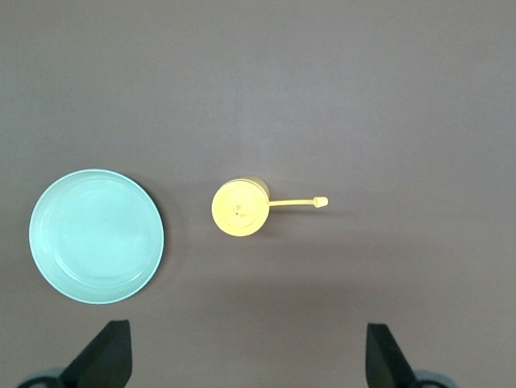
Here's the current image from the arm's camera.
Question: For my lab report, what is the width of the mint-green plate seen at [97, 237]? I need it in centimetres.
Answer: I'd put it at 19.7 centimetres.

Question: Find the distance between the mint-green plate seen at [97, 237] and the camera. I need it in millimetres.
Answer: Roughly 603 millimetres.

